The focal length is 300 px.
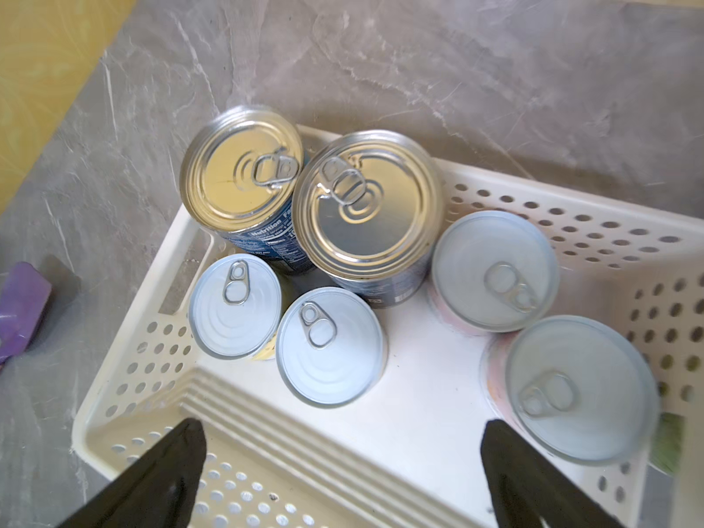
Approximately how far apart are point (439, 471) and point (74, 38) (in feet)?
2.274

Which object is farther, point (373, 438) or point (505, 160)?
point (505, 160)

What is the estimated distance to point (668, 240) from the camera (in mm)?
178

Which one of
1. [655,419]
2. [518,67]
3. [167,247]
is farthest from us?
[518,67]

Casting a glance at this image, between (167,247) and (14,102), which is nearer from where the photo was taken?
(167,247)

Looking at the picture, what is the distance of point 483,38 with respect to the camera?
32.0 cm

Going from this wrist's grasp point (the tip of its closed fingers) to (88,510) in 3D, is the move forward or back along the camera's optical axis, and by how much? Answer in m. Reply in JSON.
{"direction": "back", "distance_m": 0.036}

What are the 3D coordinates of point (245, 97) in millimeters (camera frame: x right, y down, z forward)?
(-128, -186, 351)

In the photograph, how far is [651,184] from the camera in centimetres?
25.7

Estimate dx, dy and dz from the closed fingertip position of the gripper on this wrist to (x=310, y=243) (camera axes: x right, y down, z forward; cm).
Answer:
(-1.9, -6.2, 7.2)

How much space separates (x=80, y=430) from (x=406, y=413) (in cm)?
23.1

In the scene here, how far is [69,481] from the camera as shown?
0.266m

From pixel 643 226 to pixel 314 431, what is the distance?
25.6cm

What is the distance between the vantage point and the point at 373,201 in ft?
0.554

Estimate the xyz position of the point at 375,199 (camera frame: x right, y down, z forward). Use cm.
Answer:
(1.3, -3.4, 16.9)

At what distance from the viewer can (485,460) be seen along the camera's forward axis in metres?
0.096

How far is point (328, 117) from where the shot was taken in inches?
12.75

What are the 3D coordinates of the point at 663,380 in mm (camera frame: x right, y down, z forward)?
(174, 61, 174)

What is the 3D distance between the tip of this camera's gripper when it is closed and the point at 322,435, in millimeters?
170

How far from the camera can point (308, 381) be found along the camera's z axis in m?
0.197

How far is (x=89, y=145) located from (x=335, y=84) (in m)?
0.330

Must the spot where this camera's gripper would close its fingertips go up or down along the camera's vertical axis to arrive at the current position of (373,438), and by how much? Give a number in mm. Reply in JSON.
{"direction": "down", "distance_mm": 78}

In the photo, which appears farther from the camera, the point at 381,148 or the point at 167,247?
the point at 167,247

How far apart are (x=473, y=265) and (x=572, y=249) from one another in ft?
0.271

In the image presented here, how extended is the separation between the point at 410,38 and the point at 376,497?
0.416 m

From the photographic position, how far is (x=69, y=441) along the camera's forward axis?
10.87 inches

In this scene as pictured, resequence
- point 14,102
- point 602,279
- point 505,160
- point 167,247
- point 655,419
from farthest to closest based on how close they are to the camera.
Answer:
point 14,102 > point 505,160 > point 602,279 > point 167,247 > point 655,419
